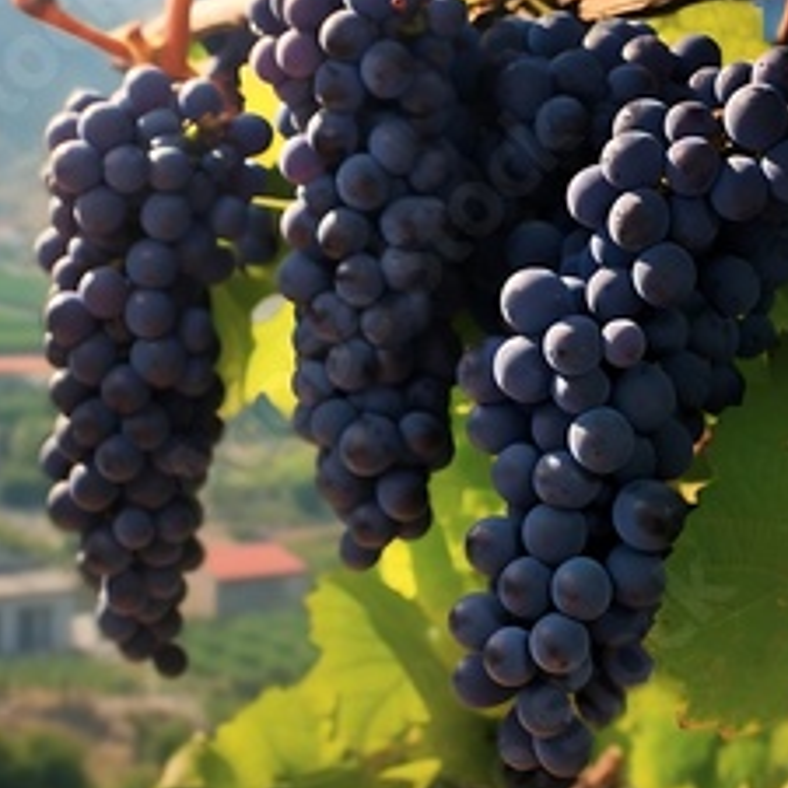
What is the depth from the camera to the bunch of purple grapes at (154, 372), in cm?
72.8
